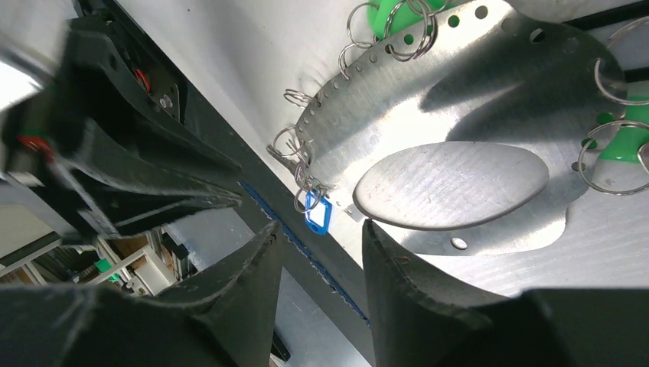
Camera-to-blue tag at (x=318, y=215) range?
approx. 261 millimetres

